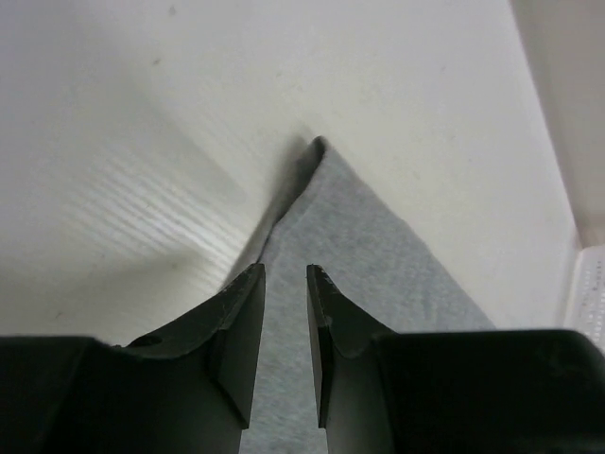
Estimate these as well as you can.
The spot at pixel (354, 41) appears at a camera distance of 234 millimetres.
From the camera, the spot at pixel (601, 331) is more distant than the spot at pixel (246, 129) by 413 millimetres.
Relative to the spot at pixel (248, 200), the spot at pixel (302, 320) is further back by 29 millimetres.
